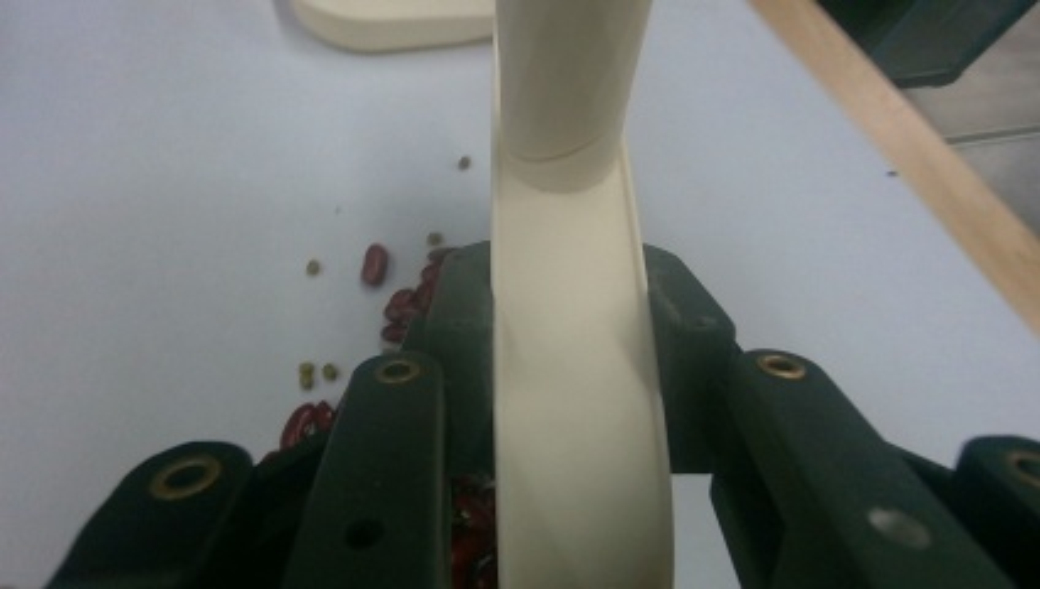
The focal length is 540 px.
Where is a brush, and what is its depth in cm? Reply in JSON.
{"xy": [577, 369], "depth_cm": 8.1}
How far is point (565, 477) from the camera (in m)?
0.07
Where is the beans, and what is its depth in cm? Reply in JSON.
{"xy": [398, 307], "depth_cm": 18.5}
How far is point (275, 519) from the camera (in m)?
0.06
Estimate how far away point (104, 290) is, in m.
0.17
